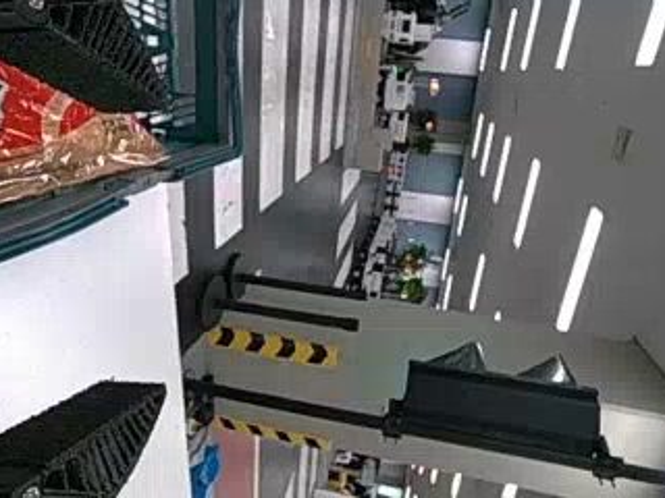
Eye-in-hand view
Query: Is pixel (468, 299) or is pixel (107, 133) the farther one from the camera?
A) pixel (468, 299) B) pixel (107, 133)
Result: A
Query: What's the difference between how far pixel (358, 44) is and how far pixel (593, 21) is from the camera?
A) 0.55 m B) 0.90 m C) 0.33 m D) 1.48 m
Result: D
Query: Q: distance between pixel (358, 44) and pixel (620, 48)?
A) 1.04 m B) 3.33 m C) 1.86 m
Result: B
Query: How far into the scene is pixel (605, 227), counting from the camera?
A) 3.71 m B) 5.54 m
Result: A
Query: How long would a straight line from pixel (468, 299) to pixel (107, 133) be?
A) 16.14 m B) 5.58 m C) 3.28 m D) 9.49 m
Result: D
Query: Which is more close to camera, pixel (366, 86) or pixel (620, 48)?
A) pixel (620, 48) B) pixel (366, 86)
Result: A
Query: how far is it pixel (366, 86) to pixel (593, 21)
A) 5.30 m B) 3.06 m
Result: B
